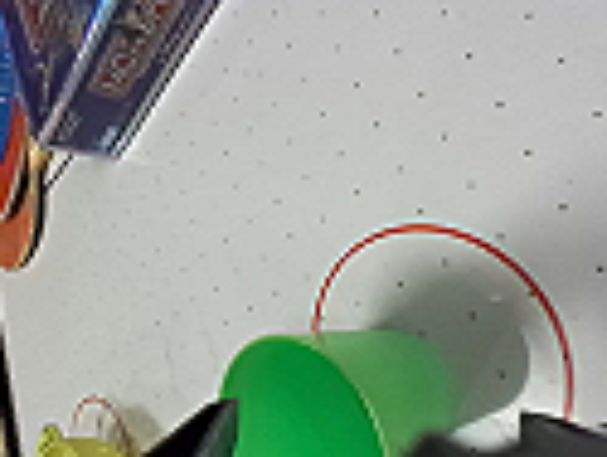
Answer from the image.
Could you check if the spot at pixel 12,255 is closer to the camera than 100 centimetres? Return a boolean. True
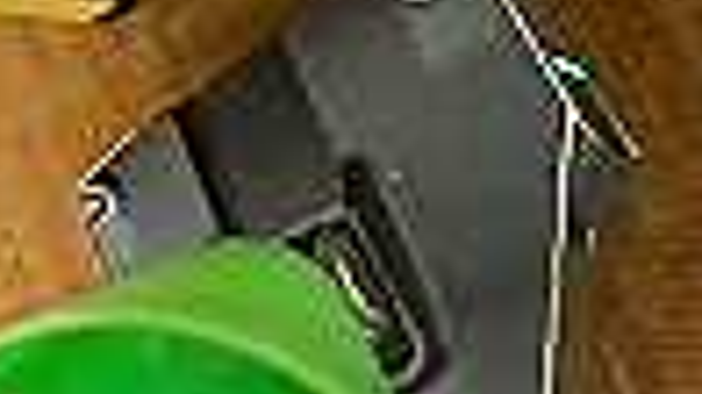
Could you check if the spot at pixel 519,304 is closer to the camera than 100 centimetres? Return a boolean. True
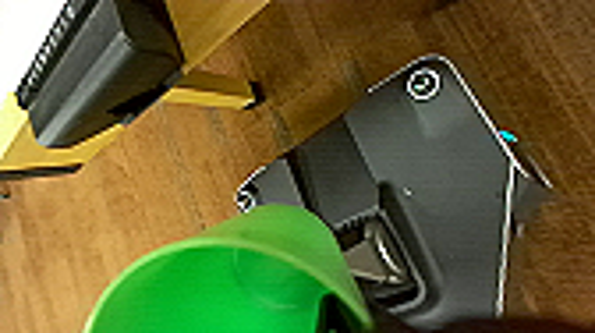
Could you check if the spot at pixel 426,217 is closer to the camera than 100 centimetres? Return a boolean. True
